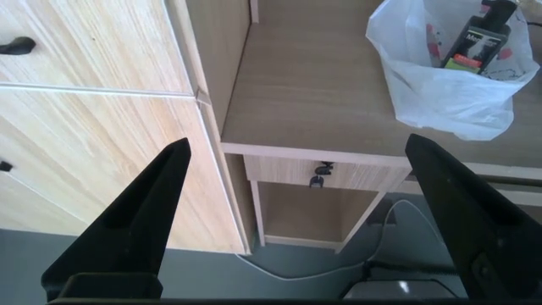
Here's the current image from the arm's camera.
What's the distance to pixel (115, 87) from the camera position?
approx. 13.0 inches
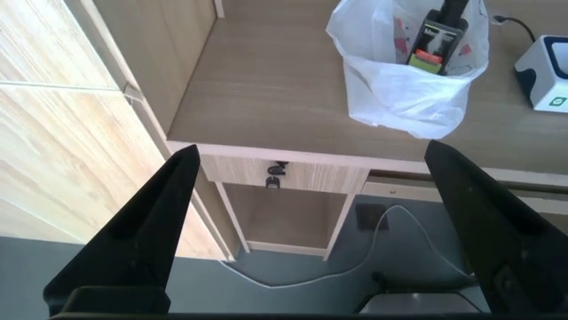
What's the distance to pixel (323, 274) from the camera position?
approx. 39.0 inches
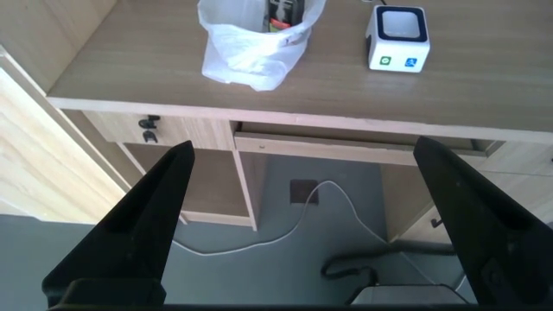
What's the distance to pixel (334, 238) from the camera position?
approx. 41.1 inches
